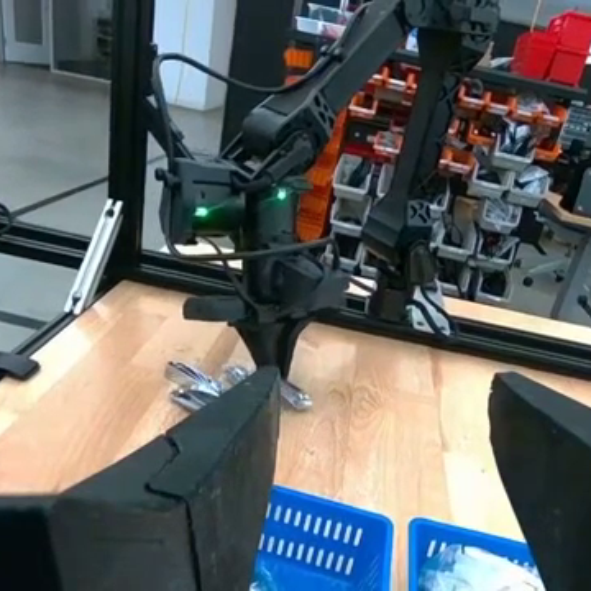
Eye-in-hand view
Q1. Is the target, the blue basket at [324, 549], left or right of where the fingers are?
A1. Left

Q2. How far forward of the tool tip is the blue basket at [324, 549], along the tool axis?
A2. About 180 mm

